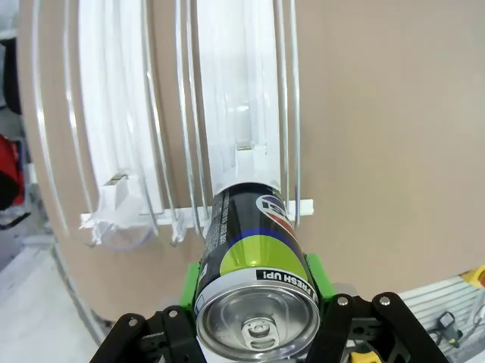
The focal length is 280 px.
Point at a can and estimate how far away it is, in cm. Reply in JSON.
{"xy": [256, 304], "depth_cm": 9.6}
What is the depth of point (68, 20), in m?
0.195
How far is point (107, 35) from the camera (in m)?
0.201
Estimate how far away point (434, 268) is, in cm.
31.4
